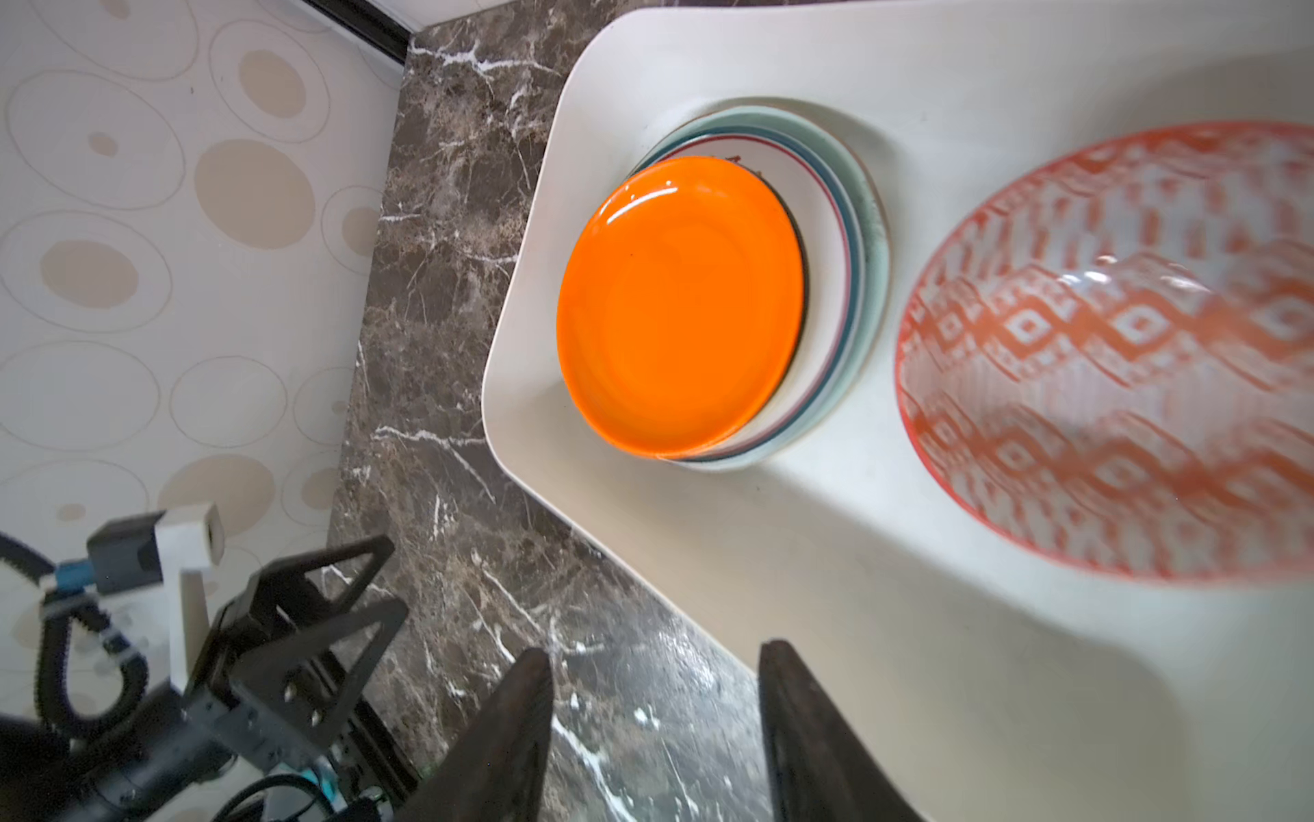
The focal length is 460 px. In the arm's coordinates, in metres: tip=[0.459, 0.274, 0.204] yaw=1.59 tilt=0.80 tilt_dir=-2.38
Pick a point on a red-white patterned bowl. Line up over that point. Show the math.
Red-white patterned bowl: at (1106, 366)
Spot straight below the gripper: (848, 535)
Offset right in the image ≈ 0.098 m
Offset up in the image ≈ 0.070 m
Image right, in the arm's axes = (cos(yaw), sin(yaw)) = (cos(1.59), sin(1.59)) = (-0.019, 1.000)
Image up, in the arm's axes = (-sin(yaw), cos(yaw)) = (-1.000, -0.019)
Move = offset right × image right + offset up × image up = 0.098 × (-0.019, 1.000) + 0.070 × (-1.000, -0.019) = (-0.072, 0.097) m
Goal = tip + move = (0.459, 0.274) + (-0.072, 0.097) = (0.387, 0.371) m
Length of the move = √((-0.072)² + 0.097²) = 0.121 m
Lined up to begin with (within 0.02 m)? 0.121 ≥ 0.02, so no
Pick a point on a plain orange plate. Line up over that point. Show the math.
Plain orange plate: at (681, 286)
Spot straight below the gripper: (848, 535)
Offset right in the image ≈ -0.071 m
Offset up in the image ≈ 0.126 m
Image right, in the arm's axes = (cos(yaw), sin(yaw)) = (cos(1.59), sin(1.59)) = (-0.019, 1.000)
Image up, in the arm's axes = (-sin(yaw), cos(yaw)) = (-1.000, -0.019)
Move = offset right × image right + offset up × image up = -0.071 × (-0.019, 1.000) + 0.126 × (-1.000, -0.019) = (-0.125, -0.073) m
Goal = tip + move = (0.459, 0.274) + (-0.125, -0.073) = (0.334, 0.201) m
Length of the move = √((-0.125)² + (-0.073)²) = 0.145 m
Lined up to begin with (within 0.02 m)? 0.145 ≥ 0.02, so no
